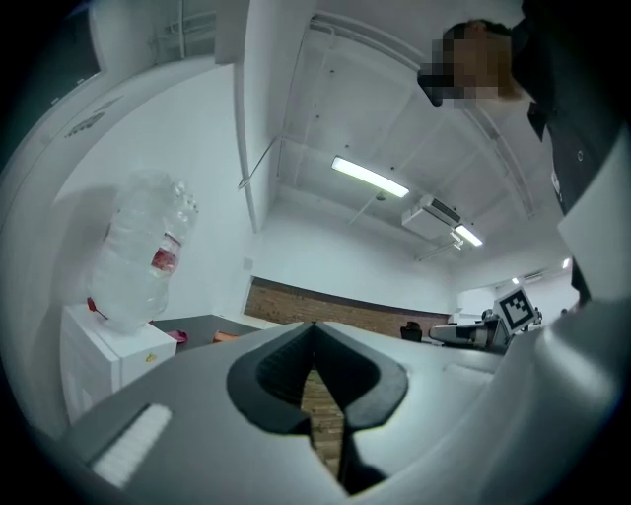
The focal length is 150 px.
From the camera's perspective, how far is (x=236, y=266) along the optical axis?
1774 mm

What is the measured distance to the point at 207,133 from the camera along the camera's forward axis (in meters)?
0.554

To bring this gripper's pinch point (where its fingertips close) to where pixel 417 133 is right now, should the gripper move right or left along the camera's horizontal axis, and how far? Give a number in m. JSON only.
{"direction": "right", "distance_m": 1.352}

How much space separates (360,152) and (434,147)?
1054mm

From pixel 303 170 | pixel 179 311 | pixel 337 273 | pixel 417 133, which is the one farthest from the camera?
pixel 337 273

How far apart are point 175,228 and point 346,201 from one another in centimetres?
266.5

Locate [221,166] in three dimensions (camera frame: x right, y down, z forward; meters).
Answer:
(-0.602, -0.570, 0.824)

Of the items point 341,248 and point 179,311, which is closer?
point 179,311

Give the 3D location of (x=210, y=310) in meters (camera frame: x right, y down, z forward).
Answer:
(-0.997, 0.577, 1.249)

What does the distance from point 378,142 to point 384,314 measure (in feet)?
9.587

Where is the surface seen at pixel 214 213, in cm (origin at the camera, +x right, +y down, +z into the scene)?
(-71.4, -28.0, 96.4)

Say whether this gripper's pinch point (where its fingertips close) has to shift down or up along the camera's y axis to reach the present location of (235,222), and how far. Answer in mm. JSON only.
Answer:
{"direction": "up", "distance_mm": 347}

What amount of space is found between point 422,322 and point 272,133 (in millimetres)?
4400

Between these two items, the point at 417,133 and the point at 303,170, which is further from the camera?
the point at 303,170

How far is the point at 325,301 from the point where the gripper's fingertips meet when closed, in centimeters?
250.2

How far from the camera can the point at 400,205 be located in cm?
240.9

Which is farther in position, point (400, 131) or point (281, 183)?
point (281, 183)

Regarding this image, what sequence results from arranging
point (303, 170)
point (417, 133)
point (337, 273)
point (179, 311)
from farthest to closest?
point (337, 273) > point (303, 170) > point (417, 133) > point (179, 311)

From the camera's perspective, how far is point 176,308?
2.383ft

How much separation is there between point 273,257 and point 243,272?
0.525m

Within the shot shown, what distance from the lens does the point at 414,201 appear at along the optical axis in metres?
2.238

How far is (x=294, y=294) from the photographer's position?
7.810ft

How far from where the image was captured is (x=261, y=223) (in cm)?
226.0

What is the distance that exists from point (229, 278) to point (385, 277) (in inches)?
105.64

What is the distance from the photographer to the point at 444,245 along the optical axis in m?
2.702

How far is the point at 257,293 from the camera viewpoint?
2246mm

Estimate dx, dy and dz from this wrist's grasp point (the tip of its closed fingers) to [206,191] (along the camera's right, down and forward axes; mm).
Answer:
(-662, -426, 668)
